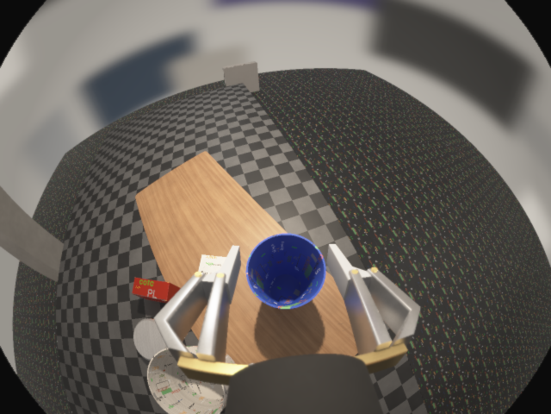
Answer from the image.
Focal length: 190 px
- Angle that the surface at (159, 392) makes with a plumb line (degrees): 0
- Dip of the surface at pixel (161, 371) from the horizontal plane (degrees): 89
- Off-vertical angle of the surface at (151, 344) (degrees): 90
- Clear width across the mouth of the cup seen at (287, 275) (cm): 9.2
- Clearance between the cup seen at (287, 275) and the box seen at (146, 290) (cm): 16.1
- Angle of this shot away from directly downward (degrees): 35
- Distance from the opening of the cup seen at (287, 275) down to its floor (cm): 12.7
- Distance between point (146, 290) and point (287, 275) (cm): 26.7
